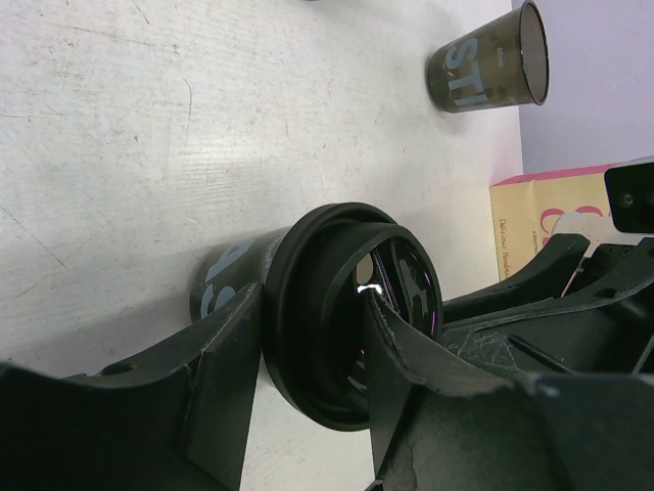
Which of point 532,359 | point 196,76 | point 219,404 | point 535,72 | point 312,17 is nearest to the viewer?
point 219,404

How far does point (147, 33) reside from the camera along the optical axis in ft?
0.63

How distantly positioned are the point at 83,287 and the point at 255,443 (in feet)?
0.44

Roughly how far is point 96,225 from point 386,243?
0.415 ft

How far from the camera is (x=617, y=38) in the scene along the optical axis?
0.57 metres

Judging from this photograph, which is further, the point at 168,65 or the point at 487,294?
the point at 487,294

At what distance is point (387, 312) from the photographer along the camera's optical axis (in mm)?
114

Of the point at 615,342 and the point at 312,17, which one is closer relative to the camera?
the point at 615,342

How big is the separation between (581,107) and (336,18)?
50.7 centimetres

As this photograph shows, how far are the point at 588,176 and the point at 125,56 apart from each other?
0.46 meters

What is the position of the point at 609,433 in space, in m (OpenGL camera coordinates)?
(0.022, -0.014, -0.030)

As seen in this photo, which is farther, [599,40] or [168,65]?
[599,40]

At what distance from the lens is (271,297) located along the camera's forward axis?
13.9 cm

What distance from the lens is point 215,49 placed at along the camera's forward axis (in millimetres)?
221

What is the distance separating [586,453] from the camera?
2.9 cm

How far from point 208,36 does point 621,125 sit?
24.68 inches

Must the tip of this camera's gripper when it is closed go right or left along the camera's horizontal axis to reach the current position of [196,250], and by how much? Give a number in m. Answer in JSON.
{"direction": "left", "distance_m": 0.063}

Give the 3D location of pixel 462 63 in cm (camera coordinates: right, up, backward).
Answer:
(12.7, 17.1, -36.8)

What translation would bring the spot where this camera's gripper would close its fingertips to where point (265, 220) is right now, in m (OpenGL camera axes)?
(-0.031, 0.035, -0.096)

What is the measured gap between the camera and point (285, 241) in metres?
0.15

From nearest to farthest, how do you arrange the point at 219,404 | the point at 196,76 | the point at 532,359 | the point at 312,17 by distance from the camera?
the point at 219,404 < the point at 532,359 < the point at 196,76 < the point at 312,17

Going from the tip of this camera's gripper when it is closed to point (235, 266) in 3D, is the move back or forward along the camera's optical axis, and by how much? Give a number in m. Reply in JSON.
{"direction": "forward", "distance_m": 0.044}

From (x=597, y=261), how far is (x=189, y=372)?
23.6 cm

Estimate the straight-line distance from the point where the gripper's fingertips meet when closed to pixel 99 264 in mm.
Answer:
99

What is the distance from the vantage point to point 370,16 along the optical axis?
1.077 ft

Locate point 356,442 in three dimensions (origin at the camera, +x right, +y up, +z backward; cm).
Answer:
(2.4, -14.9, -31.0)

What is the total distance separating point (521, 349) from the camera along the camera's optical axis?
0.598ft
